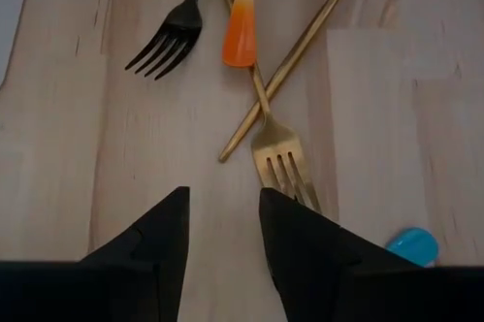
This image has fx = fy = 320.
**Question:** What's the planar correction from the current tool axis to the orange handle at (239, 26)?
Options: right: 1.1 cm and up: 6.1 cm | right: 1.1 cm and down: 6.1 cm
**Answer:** right: 1.1 cm and up: 6.1 cm

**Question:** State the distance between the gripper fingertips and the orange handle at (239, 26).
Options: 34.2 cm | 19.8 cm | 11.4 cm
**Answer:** 11.4 cm

